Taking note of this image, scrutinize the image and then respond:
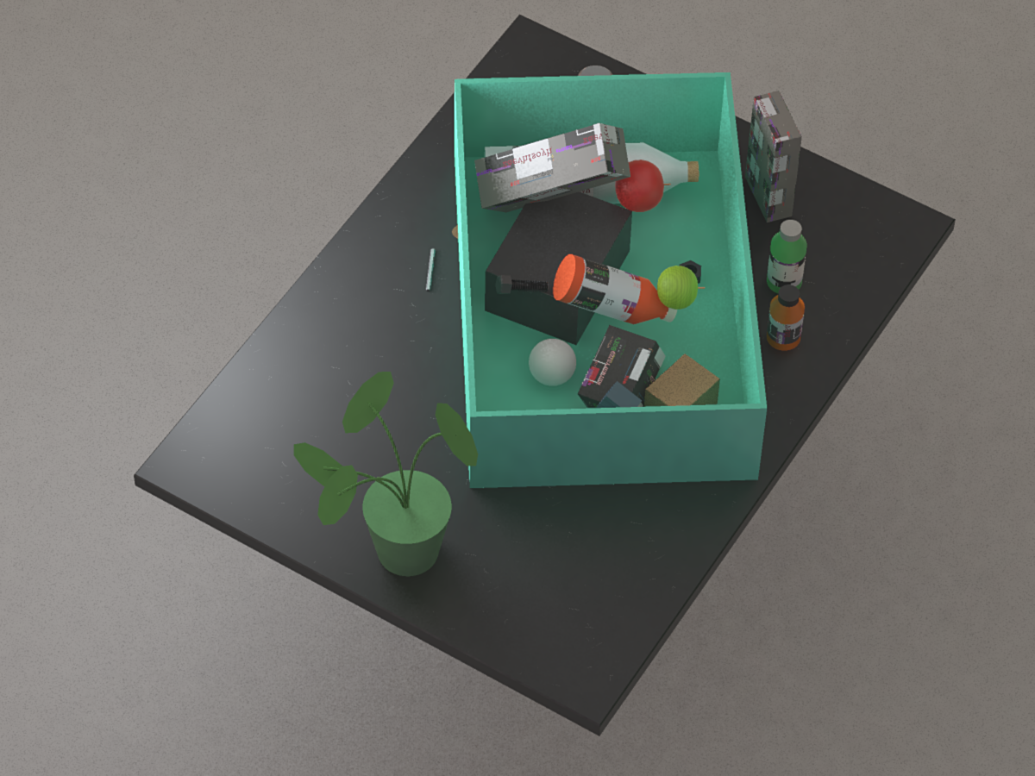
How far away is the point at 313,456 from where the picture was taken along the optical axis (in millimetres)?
4517

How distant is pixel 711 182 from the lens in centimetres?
504.9

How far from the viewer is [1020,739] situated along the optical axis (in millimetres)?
5261

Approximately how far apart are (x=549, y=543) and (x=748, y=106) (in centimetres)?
155.2

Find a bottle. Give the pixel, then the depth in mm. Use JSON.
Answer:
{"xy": [786, 318], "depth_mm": 4814}

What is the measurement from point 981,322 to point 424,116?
104.0cm

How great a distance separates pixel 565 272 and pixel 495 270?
11.4 centimetres

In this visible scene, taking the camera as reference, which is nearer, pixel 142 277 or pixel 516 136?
pixel 516 136

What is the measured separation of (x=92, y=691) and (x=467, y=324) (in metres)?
1.013

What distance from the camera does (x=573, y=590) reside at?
4629 mm

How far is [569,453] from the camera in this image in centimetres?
466.9

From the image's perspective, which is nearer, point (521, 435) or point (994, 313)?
point (521, 435)

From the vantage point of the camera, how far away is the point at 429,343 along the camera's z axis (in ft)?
15.979

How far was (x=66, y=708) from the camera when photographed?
17.285 feet

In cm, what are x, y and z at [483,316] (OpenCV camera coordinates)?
(-4.9, -10.3, 489.7)

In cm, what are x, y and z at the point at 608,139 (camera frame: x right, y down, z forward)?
(12.8, -34.9, 479.7)

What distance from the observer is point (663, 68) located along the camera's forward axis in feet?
19.866

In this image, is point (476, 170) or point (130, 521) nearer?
point (476, 170)
